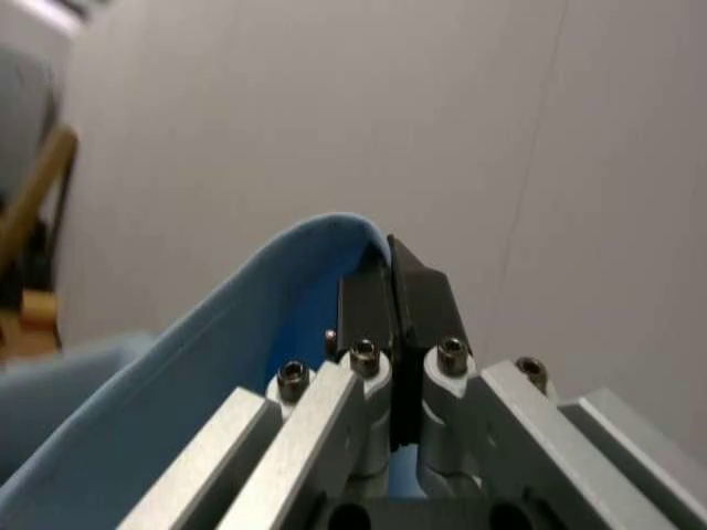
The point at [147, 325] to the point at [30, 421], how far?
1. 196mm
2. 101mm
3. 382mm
3
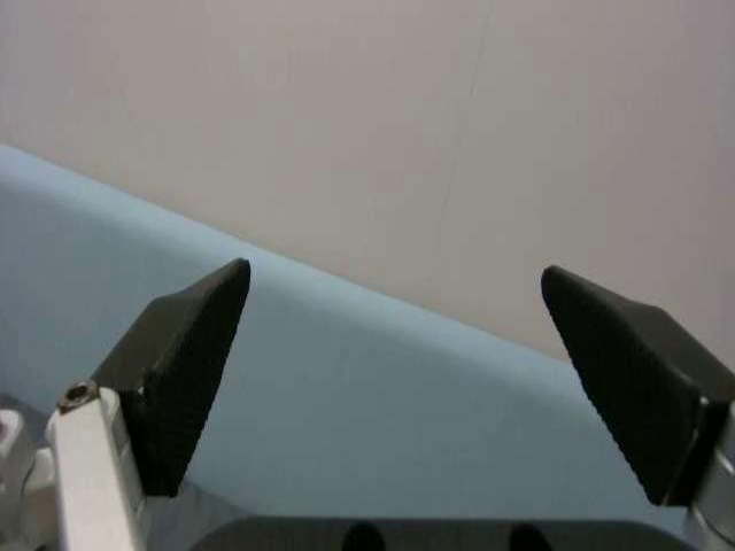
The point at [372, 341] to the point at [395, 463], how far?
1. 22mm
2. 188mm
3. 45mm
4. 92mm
2
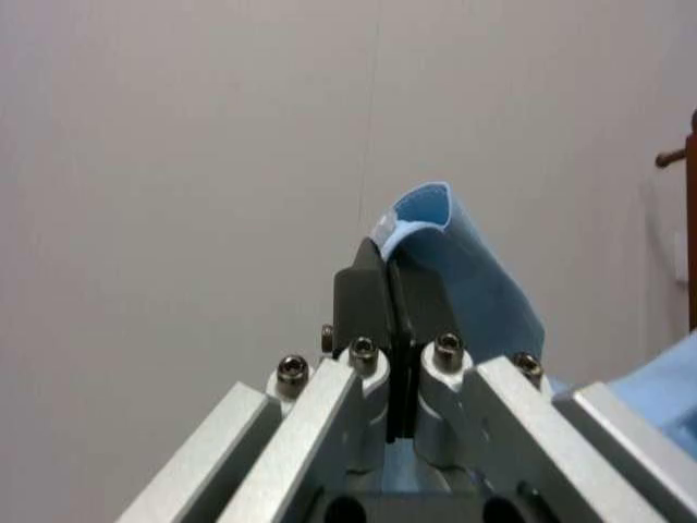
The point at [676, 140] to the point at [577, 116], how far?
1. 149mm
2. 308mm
2
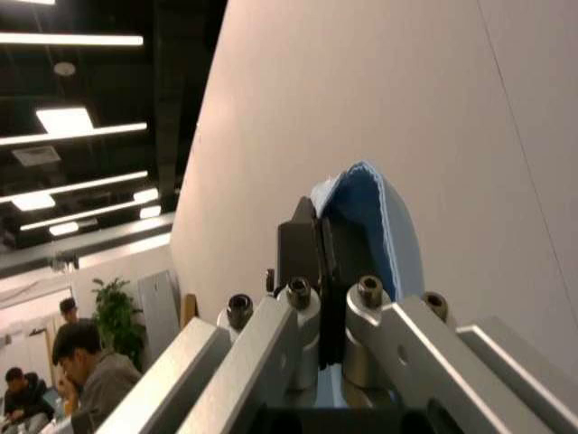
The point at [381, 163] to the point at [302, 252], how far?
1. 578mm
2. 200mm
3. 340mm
1
